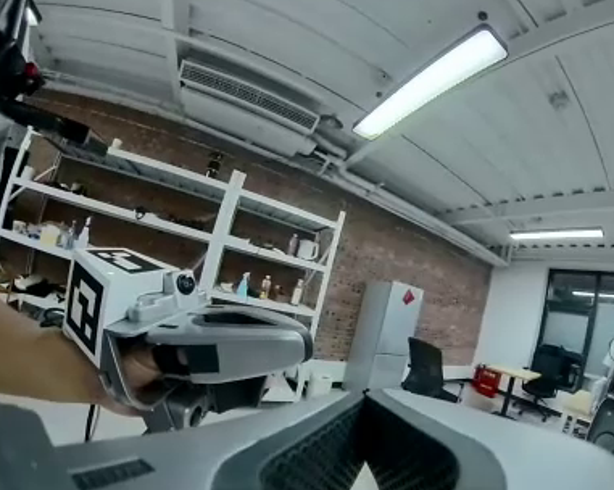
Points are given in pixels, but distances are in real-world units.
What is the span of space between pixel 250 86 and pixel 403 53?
1.24 metres

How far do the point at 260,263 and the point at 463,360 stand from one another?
4.35 metres

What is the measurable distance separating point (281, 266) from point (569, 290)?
504.1 centimetres

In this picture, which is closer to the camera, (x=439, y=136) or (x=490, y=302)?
(x=439, y=136)

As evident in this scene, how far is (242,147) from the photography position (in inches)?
110.50

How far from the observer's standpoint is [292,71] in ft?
6.47

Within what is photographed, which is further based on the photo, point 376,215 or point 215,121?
point 376,215

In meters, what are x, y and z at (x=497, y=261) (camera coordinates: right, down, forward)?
(3.644, 0.263, 3.771)

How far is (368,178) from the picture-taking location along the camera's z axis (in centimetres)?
350.7

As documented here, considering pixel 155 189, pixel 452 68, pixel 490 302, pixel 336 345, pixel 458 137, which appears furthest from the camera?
pixel 490 302

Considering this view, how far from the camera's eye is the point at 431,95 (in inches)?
49.76

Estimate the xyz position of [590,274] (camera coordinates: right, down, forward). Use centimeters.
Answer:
(494.4, 39.6, 246.9)

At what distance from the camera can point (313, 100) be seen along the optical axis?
2.19m

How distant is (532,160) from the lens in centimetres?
169.2

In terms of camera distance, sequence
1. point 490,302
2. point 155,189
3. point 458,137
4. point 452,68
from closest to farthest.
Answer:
point 452,68 < point 458,137 < point 155,189 < point 490,302

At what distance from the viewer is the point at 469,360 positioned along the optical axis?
3963mm

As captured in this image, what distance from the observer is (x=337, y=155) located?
2.74 meters

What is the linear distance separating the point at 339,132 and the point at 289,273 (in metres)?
1.67

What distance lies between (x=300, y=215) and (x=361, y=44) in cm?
146.4

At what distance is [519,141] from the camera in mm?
1591

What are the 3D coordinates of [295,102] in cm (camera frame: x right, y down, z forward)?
(-14.9, -134.5, 219.4)

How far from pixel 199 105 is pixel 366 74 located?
61.61 inches

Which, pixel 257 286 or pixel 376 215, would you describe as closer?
pixel 257 286
